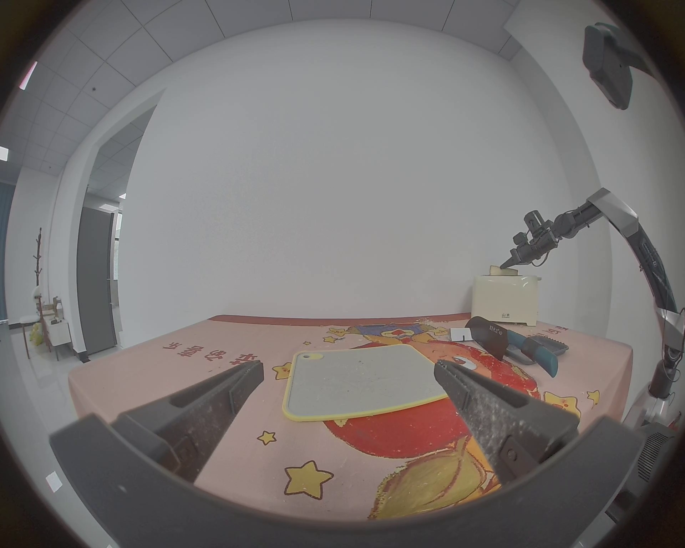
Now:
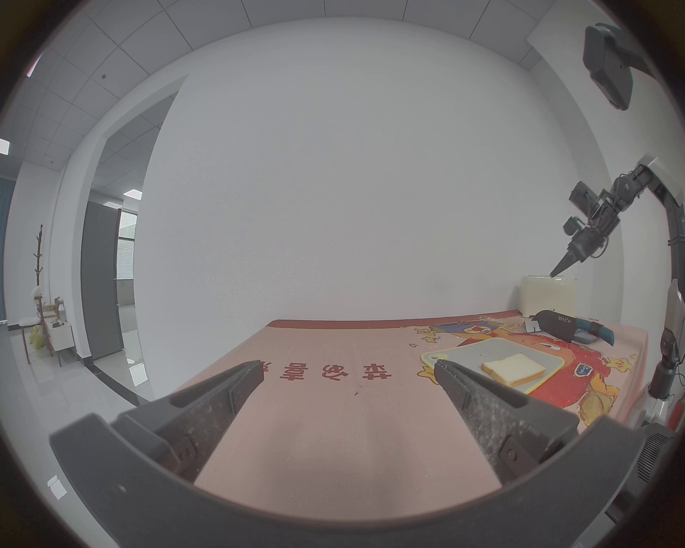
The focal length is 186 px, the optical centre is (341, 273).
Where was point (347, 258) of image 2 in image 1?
[278, 259]
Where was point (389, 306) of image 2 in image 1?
[317, 305]
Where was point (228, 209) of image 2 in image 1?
[185, 217]
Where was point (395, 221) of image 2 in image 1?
[325, 221]
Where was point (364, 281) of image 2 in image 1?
[293, 281]
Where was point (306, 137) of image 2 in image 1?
[249, 147]
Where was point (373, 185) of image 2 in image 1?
[304, 188]
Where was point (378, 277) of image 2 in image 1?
[307, 276]
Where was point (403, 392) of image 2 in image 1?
hidden
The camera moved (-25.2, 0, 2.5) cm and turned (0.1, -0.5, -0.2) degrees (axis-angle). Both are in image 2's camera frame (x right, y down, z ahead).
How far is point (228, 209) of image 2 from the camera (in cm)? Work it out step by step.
Match in image 1: (185, 217)
Lens distortion: too large to triangulate
Depth ≈ 64.8 cm
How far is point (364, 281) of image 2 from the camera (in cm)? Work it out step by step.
Match in image 1: (293, 281)
Lens distortion: small
Without the rotation = (293, 281) rotated by (-0.1, 0.5, 0.2) degrees = (295, 281)
Disparity in x = 295 − 364 = -69 px
Pixels from centre = 295 − 341 = -46 px
Depth = (focal length × move right − pixels from centre × move ahead) ÷ disparity = (186 × (-25.2) − (-46) × 2.5) ÷ (-69) = (-4687.2 − (-115)) ÷ (-69) = -4572.2 ÷ (-69) = 66.3 cm
